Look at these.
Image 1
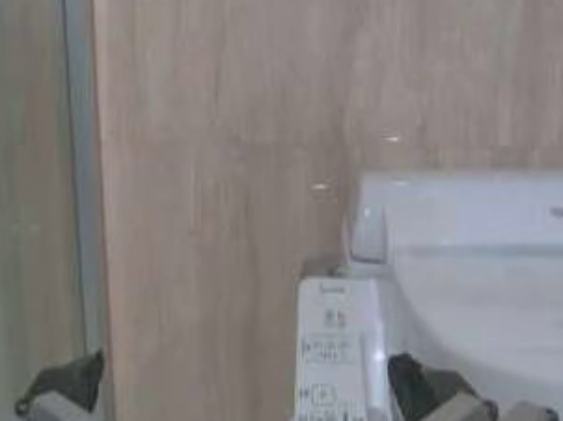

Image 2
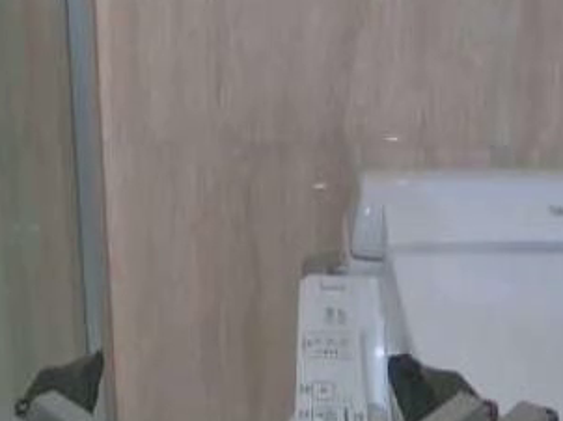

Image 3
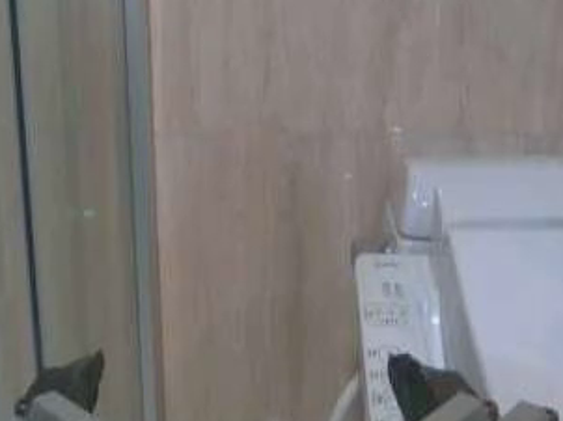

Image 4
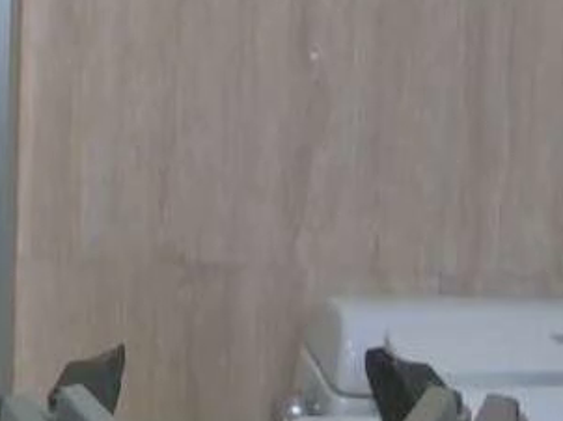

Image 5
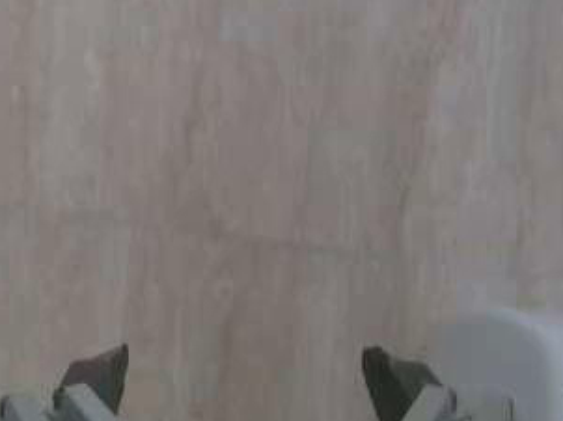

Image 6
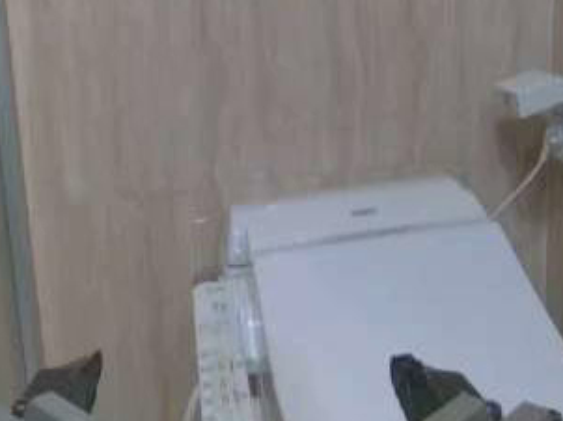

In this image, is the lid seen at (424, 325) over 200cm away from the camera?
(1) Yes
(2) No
(2) No
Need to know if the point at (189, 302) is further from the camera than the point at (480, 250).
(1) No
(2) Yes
(2) Yes
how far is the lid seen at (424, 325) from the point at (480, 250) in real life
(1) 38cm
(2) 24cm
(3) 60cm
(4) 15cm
(4) 15cm
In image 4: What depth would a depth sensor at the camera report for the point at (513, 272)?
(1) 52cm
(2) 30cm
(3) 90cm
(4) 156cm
(3) 90cm
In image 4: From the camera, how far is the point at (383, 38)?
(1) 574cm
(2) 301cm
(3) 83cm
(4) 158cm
(3) 83cm
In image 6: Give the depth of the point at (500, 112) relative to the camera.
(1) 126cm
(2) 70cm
(1) 126cm
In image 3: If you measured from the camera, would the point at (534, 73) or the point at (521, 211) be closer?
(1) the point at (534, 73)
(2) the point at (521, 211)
(2) the point at (521, 211)
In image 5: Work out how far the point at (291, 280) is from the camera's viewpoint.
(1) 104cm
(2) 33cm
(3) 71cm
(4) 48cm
(4) 48cm
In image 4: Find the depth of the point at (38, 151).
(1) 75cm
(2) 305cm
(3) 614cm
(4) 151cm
(1) 75cm
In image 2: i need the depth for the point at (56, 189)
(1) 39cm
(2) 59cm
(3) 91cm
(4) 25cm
(3) 91cm
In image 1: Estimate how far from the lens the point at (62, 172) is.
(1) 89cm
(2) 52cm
(1) 89cm
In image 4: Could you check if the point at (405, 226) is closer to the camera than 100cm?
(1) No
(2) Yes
(2) Yes
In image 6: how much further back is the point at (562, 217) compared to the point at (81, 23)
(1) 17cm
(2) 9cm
(1) 17cm
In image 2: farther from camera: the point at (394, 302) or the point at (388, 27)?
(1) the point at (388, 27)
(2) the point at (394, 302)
(1) the point at (388, 27)
